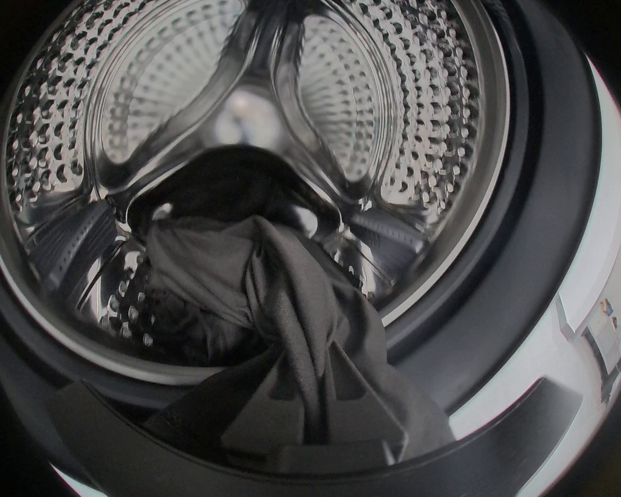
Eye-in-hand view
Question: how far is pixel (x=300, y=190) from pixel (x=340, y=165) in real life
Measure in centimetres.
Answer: 8.8cm.

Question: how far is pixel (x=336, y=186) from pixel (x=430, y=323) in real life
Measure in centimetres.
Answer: 25.6cm.

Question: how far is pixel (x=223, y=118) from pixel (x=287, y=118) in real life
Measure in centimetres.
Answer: 7.8cm.

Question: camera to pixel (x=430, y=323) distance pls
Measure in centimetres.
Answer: 8.9cm.

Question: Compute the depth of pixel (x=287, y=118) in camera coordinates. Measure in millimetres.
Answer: 180mm.

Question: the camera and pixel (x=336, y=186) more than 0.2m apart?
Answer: Yes.

